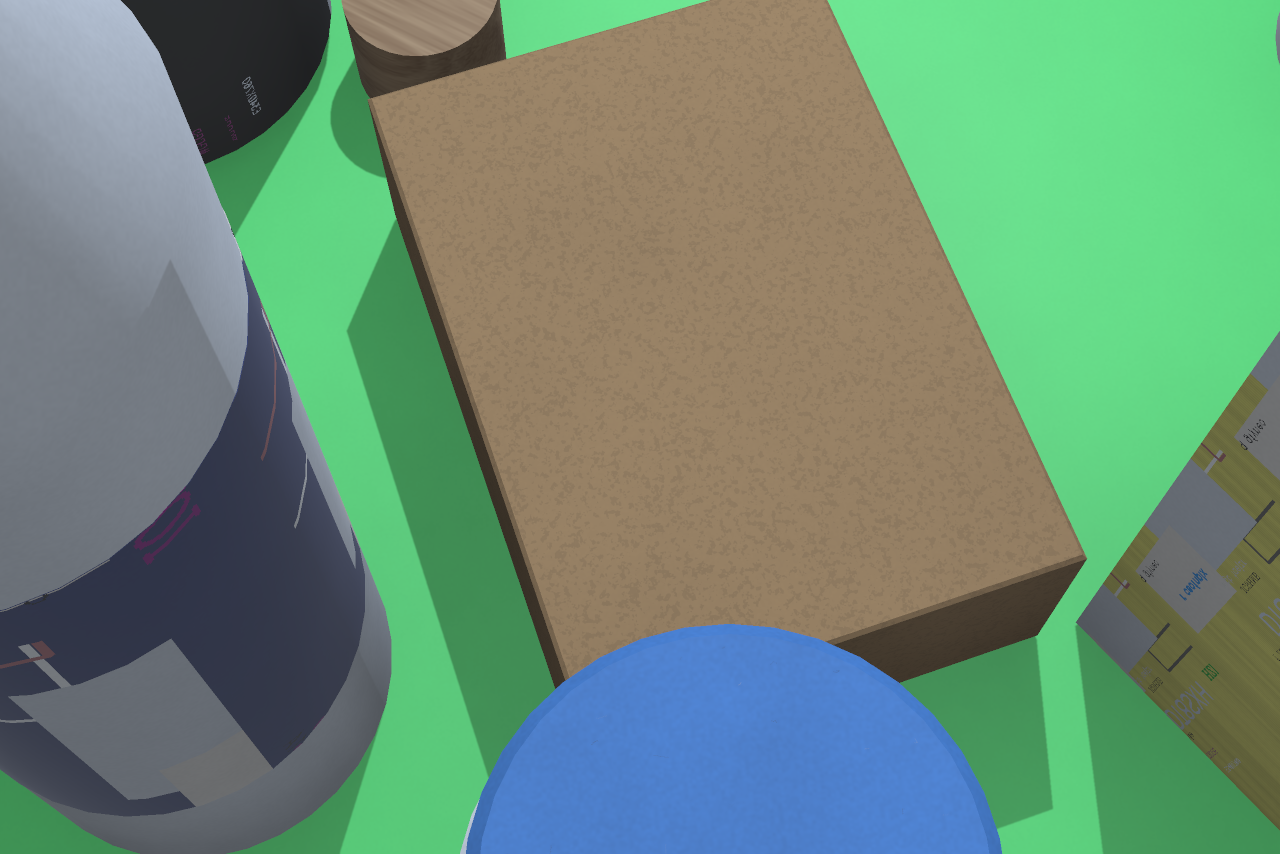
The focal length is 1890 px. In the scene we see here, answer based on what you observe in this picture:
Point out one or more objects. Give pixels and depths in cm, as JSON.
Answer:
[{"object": "cylinder", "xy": [421, 40], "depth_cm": 40.4}]

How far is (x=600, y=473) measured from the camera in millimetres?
342

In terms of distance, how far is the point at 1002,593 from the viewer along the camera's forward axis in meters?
0.34

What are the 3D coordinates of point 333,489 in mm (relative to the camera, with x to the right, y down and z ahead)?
(-51, 10, 313)

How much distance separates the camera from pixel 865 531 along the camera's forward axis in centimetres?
33.7

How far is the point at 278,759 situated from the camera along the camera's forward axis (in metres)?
0.33

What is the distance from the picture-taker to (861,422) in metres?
0.35

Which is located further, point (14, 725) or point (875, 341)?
point (875, 341)

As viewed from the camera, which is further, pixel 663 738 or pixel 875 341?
pixel 875 341

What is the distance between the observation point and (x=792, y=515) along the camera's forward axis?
33.9cm

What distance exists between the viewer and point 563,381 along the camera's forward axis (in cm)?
34.9

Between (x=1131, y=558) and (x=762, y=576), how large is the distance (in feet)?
0.22

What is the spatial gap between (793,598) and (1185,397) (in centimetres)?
11.7

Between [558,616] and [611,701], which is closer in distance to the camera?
[611,701]

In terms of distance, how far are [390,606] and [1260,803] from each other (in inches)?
6.86

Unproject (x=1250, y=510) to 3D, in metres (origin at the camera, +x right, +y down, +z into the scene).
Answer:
(0.095, 0.013, 0.295)

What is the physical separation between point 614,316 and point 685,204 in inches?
1.09

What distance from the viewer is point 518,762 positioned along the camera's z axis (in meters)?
0.24
